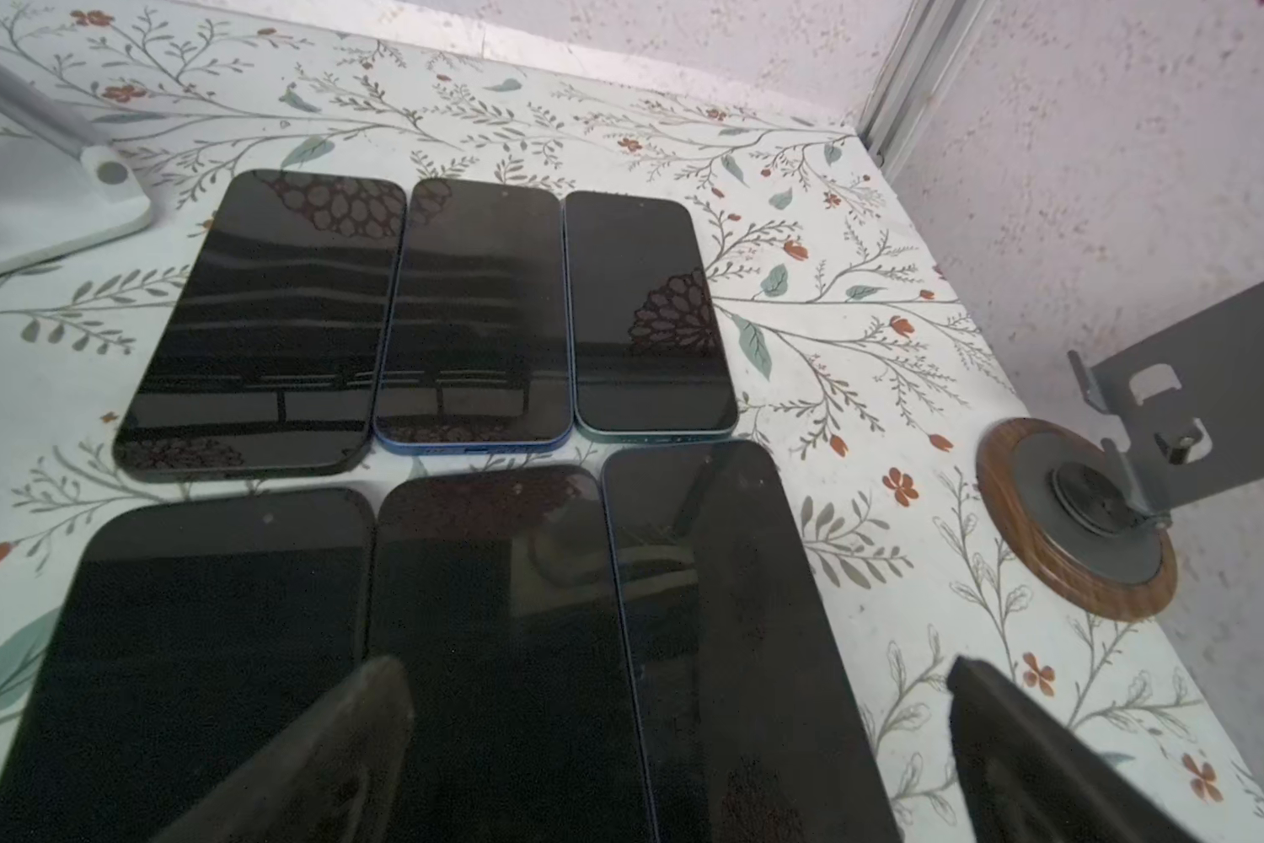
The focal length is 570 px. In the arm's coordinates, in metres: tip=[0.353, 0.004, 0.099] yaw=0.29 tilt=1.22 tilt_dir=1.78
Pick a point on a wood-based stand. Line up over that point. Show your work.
Wood-based stand: at (1074, 518)
Where the gripper would land: (611, 780)
Error right in the picture ≈ 0.199 m
Error up in the picture ≈ 0.095 m
Picture right, in the arm's axes = (cos(yaw), sin(yaw)) = (cos(0.29), sin(0.29)) = (0.958, 0.286)
Picture up, in the arm's axes = (-sin(yaw), cos(yaw)) = (-0.286, 0.958)
Move = error right × picture right + error up × picture up = 0.199 × (0.958, 0.286) + 0.095 × (-0.286, 0.958) = (0.163, 0.148) m
New position = tip + move = (0.353, 0.004) + (0.163, 0.148) = (0.516, 0.152) m
Distance to move = √(0.163² + 0.148²) = 0.220 m
Lined up before the move (within 0.02 m)? 0.220 ≥ 0.02, so no
